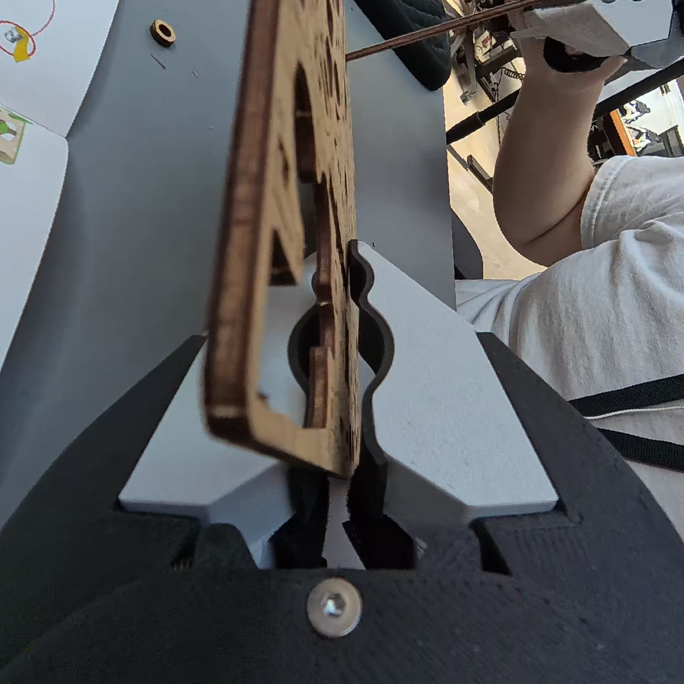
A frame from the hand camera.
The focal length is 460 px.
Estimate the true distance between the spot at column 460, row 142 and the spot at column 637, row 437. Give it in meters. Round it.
2.70 m
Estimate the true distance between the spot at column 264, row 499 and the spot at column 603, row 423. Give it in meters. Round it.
0.28 m
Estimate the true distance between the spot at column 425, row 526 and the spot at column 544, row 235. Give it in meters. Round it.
0.44 m
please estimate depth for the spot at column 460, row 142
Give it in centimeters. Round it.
The camera is 259 cm from the spot at column 460, row 142.
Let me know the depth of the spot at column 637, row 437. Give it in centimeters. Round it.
Its depth is about 27 cm.
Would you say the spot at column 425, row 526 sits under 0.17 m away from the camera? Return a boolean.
true
